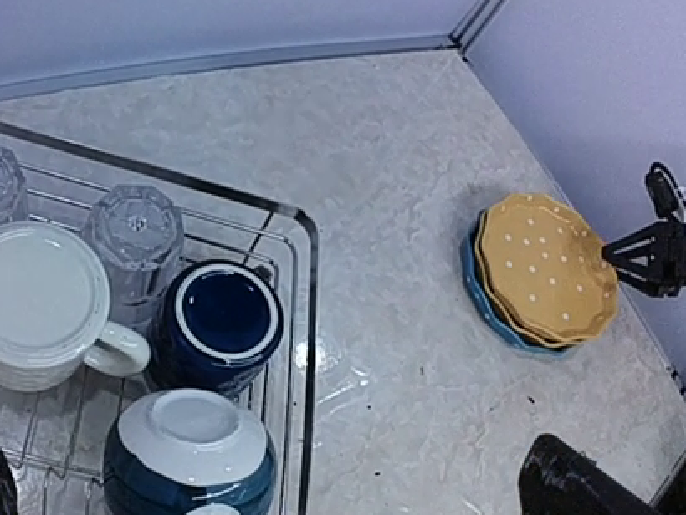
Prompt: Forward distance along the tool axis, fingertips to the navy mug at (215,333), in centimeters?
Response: The forward distance from the fingertips along the gripper's axis to the navy mug at (215,333) is 23.2 centimeters.

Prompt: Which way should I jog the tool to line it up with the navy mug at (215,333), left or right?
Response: Measured against the claw, the navy mug at (215,333) lies left.

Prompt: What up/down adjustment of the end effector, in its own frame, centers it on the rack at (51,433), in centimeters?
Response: The up/down offset of the rack at (51,433) from the tool axis, in the gripper's frame, is 25.2 centimeters down.

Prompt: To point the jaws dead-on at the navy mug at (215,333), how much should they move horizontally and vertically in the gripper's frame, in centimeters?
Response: The sideways and vertical offset from the gripper's axis to the navy mug at (215,333) is 2.9 centimeters left and 16.0 centimeters down.

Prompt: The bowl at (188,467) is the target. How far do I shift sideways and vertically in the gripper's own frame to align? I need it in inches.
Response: To center the bowl at (188,467) on the tool axis, the gripper moves 1.6 inches left and 7.3 inches down.

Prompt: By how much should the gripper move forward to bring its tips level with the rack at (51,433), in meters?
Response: Depth-wise, along the approach, the rack at (51,433) lies in front of the fingers by 0.215 meters.

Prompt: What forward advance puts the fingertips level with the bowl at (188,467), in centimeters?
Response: The gripper's remaining advance to be level with the bowl at (188,467) is 14.3 centimeters.

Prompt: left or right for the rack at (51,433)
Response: In this image, the rack at (51,433) sits on the gripper's left.

